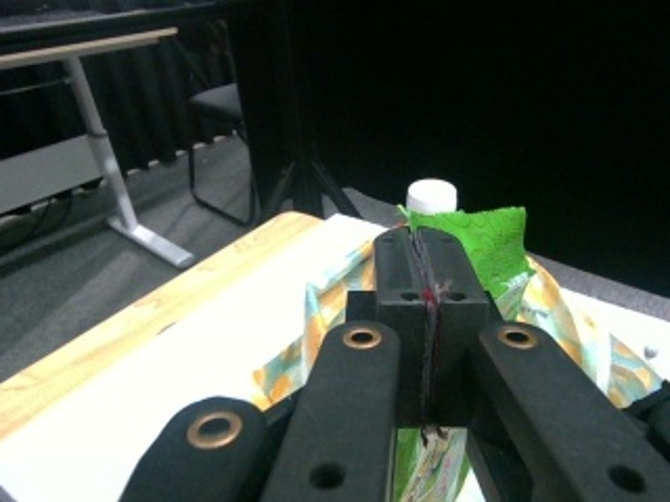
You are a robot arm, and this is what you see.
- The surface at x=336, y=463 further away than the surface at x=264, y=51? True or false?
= False
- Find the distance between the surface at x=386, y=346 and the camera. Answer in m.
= 0.07
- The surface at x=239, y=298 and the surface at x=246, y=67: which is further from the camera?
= surface at x=246, y=67
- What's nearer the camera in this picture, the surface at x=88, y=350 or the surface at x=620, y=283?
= surface at x=88, y=350
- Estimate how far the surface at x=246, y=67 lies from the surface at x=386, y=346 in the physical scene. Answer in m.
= 1.43
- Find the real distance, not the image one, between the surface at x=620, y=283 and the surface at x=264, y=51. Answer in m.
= 1.20
